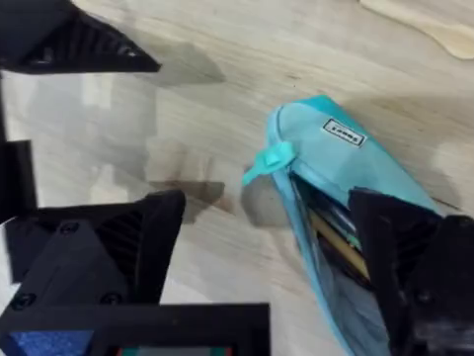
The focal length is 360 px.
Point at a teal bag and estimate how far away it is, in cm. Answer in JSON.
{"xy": [324, 151], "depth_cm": 25.8}
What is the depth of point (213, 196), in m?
0.366
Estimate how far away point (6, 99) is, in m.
0.424
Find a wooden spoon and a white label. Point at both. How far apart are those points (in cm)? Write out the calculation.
Wooden spoon: pixel (458, 38), depth ≈ 29.9 cm
White label: pixel (346, 133), depth ≈ 28.4 cm
Gap across the image ≈ 12.6 cm
Depth gap = 29.9 − 28.4 = 1.5 cm
Distance = √(gap across the image² + depth gap²) = √(12.6² + 1.5²) = 12.7 cm
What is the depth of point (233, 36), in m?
0.351
